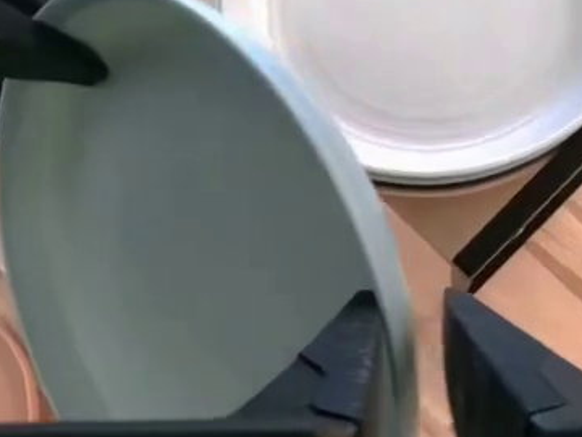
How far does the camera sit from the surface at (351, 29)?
25.3cm.
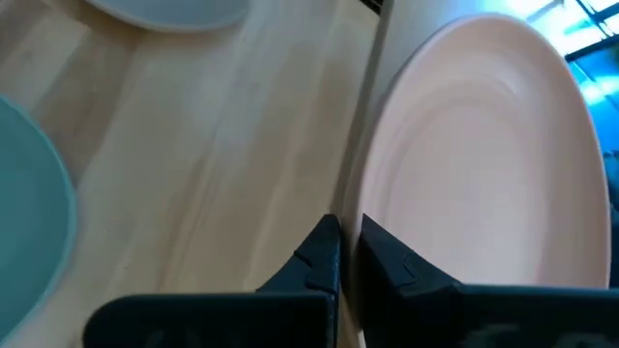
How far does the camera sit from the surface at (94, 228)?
21.0cm.
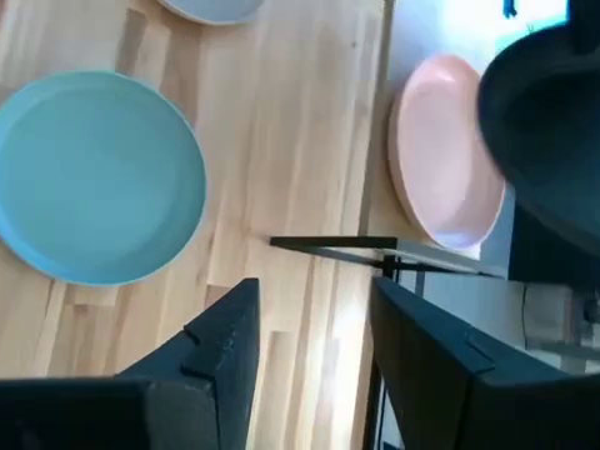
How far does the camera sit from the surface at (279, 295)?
48.0cm.
